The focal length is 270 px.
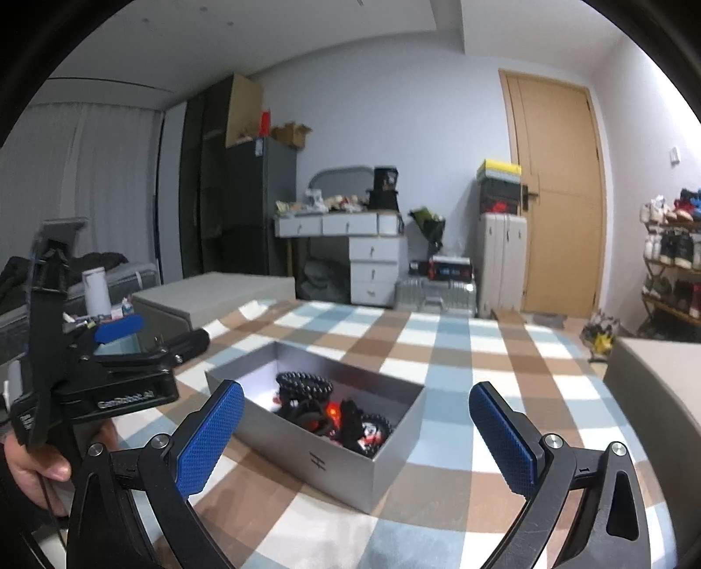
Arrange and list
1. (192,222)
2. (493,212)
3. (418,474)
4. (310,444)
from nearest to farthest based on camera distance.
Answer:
1. (310,444)
2. (418,474)
3. (493,212)
4. (192,222)

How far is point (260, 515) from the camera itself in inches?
5.57

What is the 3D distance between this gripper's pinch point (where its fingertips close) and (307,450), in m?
0.079

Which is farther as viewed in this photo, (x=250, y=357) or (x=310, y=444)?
(x=250, y=357)

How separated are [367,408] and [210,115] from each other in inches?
117.55

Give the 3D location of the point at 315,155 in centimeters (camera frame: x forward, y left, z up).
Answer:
(214.8, 38.3, 134.2)

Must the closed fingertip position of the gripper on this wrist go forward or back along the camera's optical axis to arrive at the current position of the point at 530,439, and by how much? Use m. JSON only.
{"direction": "back", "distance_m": 0.067}

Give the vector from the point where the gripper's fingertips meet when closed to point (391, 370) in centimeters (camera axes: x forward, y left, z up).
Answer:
(23.2, -4.4, -5.4)

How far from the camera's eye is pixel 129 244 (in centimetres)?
224.8

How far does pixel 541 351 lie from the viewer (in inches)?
15.01

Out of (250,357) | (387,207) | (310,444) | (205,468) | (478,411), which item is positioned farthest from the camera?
(387,207)

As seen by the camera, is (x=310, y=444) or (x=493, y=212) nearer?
(x=310, y=444)

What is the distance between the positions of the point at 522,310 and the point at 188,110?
3929 millimetres

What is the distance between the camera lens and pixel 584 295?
170.2cm

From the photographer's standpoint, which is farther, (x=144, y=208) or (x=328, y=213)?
(x=144, y=208)

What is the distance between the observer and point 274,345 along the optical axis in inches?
11.73

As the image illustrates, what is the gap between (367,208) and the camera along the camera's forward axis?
182.1cm

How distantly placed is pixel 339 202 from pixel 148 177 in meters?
2.530

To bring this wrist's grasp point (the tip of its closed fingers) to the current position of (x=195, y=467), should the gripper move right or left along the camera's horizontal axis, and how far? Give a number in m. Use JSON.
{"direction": "left", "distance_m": 0.050}

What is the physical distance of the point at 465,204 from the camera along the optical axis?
188.2 centimetres

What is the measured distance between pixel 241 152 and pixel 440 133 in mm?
1628

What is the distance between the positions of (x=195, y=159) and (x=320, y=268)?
70.96 inches

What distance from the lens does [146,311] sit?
22.15 inches

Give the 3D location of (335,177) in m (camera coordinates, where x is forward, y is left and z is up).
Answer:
(2.089, 0.192, 1.060)

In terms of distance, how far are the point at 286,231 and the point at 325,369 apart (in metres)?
1.850

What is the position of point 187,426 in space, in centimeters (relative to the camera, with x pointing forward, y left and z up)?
(6.8, 5.6, -4.0)

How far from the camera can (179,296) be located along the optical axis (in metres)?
0.573
